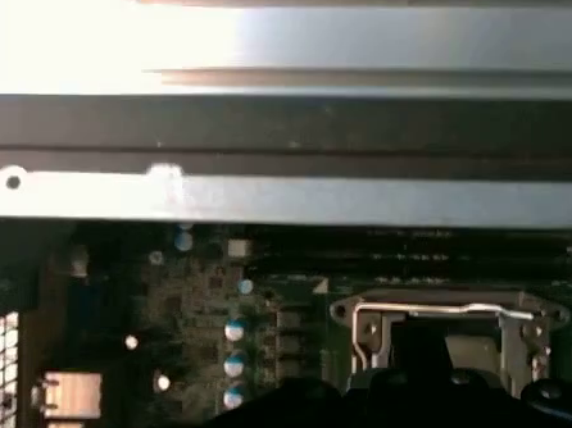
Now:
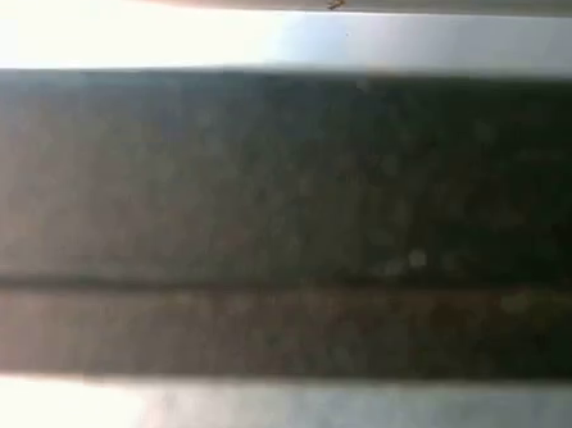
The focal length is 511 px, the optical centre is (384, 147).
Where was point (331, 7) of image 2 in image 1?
[410, 3]
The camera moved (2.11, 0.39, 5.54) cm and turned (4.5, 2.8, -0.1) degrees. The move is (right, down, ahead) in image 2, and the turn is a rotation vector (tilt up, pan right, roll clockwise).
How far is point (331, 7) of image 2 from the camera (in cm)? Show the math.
In image 1: (410, 3)
Lens distortion: small
Corrected for the turn = (410, 3) rotated by (-4.5, -2.8, 0.1) degrees = (385, 46)
Disparity in x = 385 - 331 = 54 px
Pixels from centre = 385 - 384 = 1 px
Depth = (focal length * move right - pixels from centre * move ahead) / disparity = (511 * 2.11 - 1 * 5.54) / 54 = (1078.21 - 5.54) / 54 = 1072.67 / 54 = 19.9 cm
